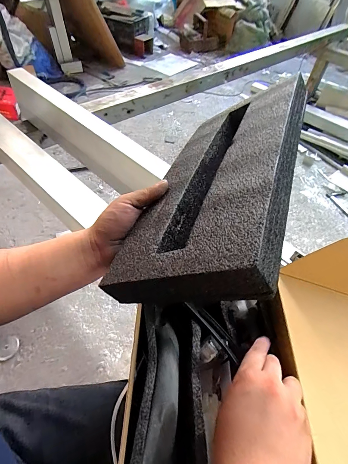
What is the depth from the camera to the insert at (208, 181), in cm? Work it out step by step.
Edges: (274, 85), (272, 297)
True size across the line of sight: about 25.5 cm
Size in pixels = sqrt((274 - 272)^2 + (297 - 85)^2) = 212 px
Focal length: about 280 px
Distance = focal length * true size / size in pixels = 280 * 25.5 / 212 = 33.7 cm
